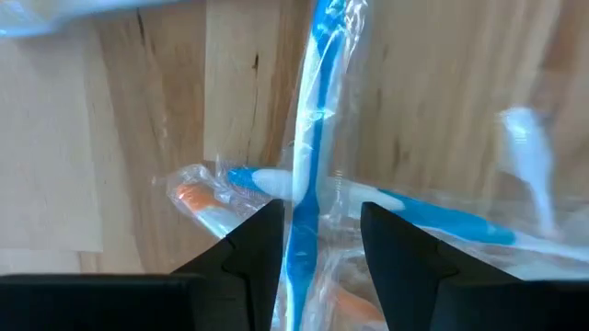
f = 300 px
Query: How far apart sideways are the gripper tips and the blue toothbrush at pixel (308,175), and in what direction?
Result: Close to 6 mm left.
Query: In the gripper frame, where vertically is the blue toothbrush at pixel (308,175) compared with the gripper's line of pointing?
Result: Nudge it 16 mm up.
